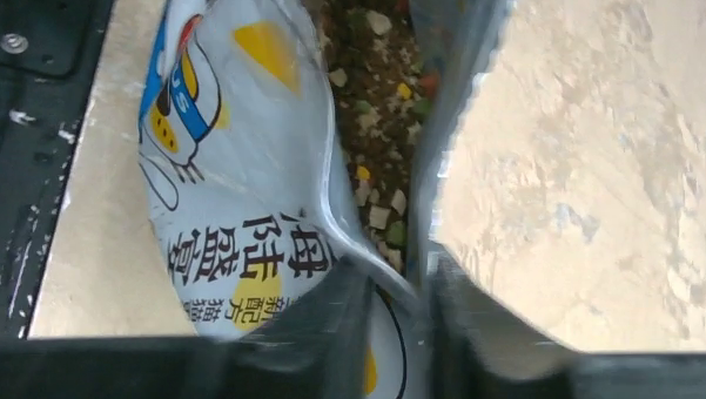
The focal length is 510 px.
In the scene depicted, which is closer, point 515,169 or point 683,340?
point 515,169

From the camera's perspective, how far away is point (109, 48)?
38.6 centimetres

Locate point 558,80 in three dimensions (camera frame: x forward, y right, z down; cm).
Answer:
(51.2, 21.5, -12.5)

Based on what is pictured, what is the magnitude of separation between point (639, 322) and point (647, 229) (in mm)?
100

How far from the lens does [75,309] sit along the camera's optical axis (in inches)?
14.11

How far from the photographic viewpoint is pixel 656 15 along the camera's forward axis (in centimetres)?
57.3

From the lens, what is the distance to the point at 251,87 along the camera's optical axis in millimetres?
143

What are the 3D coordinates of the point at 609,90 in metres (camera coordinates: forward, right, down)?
(0.532, 0.281, -0.119)

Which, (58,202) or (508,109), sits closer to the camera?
(58,202)

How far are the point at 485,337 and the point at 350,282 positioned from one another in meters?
0.040

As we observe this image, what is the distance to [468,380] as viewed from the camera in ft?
0.248

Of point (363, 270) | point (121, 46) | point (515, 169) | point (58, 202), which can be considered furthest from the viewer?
point (515, 169)

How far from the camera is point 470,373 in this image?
0.072 m

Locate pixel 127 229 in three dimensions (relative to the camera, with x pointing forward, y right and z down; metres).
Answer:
(0.374, -0.157, 0.021)

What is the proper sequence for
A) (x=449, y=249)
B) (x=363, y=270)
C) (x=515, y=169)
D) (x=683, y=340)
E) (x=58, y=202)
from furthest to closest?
1. (x=683, y=340)
2. (x=515, y=169)
3. (x=449, y=249)
4. (x=58, y=202)
5. (x=363, y=270)

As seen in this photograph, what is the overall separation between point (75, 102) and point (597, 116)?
0.478 meters

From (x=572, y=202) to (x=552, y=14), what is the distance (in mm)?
202

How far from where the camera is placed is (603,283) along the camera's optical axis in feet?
1.623

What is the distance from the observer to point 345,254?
0.124 meters

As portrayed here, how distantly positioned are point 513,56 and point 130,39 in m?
0.343

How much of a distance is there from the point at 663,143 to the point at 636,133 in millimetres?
42

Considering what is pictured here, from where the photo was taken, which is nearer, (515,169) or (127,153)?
(127,153)

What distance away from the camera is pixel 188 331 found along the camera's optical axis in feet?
1.231
